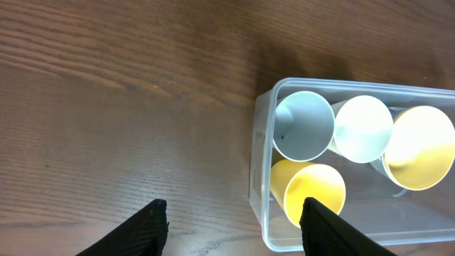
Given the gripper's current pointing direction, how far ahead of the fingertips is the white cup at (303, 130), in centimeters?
About 20.7 cm, forward only.
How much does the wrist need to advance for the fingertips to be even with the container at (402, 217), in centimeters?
19.7 cm forward.
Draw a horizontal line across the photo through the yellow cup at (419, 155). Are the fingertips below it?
Yes.
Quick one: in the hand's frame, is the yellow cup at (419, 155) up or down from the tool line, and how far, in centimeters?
The gripper should go 12.0 cm down.
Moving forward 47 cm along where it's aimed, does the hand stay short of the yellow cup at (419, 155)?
no
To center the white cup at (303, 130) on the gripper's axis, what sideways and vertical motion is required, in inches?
In the gripper's frame, pointing the fingers straight at the white cup at (303, 130) calls for a shift of 3.9 in to the right and 2.7 in down.
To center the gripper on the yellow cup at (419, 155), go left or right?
Right!
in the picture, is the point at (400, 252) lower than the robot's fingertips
Yes.
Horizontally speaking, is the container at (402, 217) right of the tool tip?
yes
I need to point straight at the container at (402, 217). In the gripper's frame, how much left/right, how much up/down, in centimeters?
Go 27.7 cm to the right and 21.9 cm down.
